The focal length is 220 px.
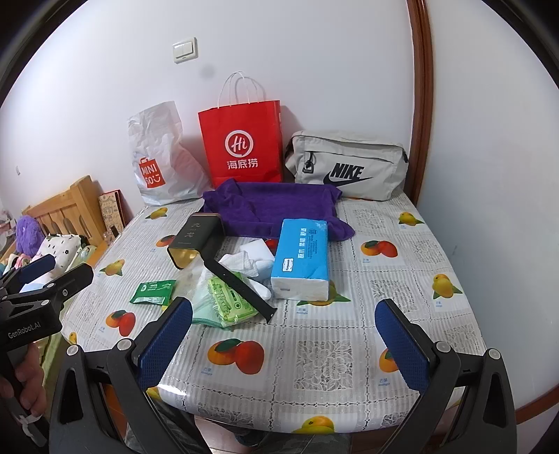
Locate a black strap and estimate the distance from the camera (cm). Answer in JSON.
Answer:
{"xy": [241, 284], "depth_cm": 31.6}

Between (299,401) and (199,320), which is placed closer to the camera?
(299,401)

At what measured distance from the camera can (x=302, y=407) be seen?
20.8cm

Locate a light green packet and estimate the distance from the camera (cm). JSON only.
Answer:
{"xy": [229, 302], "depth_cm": 29.5}

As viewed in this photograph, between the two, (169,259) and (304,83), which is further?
(304,83)

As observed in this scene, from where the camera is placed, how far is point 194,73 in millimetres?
526

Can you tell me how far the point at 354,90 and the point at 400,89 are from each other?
6.97 inches

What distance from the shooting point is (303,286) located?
323 mm

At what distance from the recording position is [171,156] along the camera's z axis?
0.526 meters

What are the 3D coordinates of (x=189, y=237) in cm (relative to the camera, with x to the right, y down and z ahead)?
(-18.4, 0.0, 39.2)

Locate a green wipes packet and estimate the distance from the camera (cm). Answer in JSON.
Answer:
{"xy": [154, 291], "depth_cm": 34.2}

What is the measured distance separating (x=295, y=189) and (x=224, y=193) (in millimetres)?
205

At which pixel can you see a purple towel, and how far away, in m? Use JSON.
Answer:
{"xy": [273, 206], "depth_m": 0.581}

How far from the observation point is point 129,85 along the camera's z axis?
512mm

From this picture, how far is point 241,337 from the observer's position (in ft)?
0.965

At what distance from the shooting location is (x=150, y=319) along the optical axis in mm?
312

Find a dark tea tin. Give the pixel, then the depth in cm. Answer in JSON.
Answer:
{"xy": [197, 239], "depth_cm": 38.7}

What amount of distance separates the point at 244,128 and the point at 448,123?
0.635 metres

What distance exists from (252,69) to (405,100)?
536 mm

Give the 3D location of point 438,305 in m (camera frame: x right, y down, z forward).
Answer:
(0.277, 0.121, 0.299)

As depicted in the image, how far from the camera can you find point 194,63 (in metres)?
0.502

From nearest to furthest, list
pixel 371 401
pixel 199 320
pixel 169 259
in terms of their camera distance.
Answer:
pixel 371 401 < pixel 199 320 < pixel 169 259

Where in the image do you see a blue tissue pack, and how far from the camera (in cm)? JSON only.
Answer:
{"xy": [302, 256], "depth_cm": 34.1}
